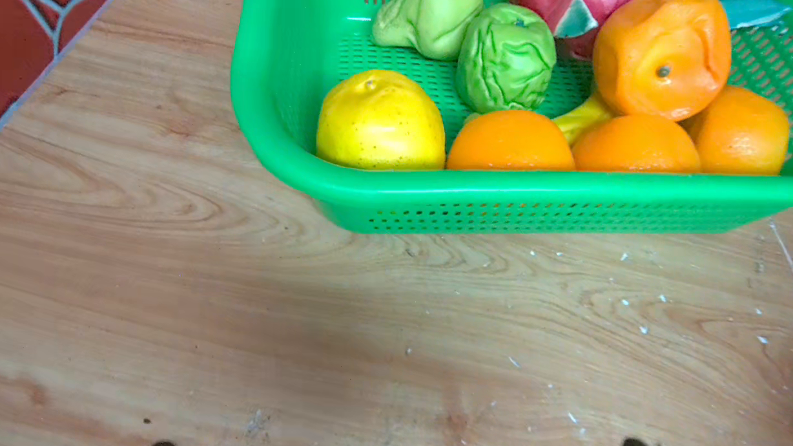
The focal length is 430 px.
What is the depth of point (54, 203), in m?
0.264
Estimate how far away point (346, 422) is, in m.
0.223
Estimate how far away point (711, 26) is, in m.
0.243
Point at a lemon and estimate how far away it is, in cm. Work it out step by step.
Pixel: (378, 128)
Edge pixels: (319, 119), (441, 119)
Size in the image = 441 − 319 = 122 px
Physical size ≈ 6.6 cm
Depth = focal length × physical size ÷ size in the image = 430 × 6.6 ÷ 122 = 23.3 cm
